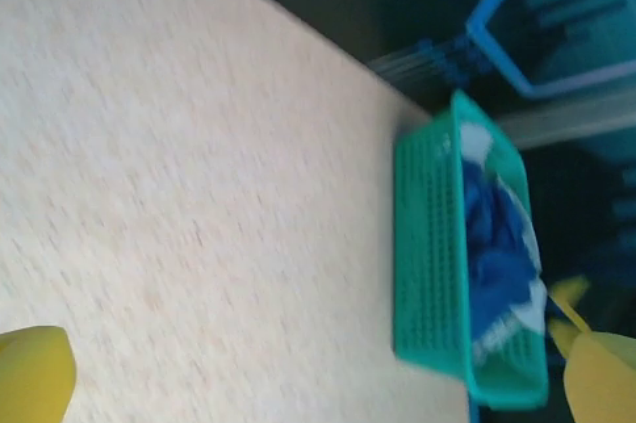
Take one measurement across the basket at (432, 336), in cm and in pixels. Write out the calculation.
True span ~ 31.8 cm
Edge pixels: (446, 112), (475, 399)
Apparent span = sqrt((475 - 446)**2 + (399 - 112)**2) = 288 px
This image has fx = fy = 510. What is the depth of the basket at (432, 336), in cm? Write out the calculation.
Distance from the camera = focal length * true span / apparent span = 510 * 31.8 / 288 = 56.3 cm
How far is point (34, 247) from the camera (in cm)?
30.5
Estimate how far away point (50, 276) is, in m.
0.309
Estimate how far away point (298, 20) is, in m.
0.569
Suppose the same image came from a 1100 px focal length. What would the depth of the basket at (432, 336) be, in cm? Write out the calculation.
Distance from the camera = focal length * true span / apparent span = 1100 * 31.8 / 288 = 121.5 cm
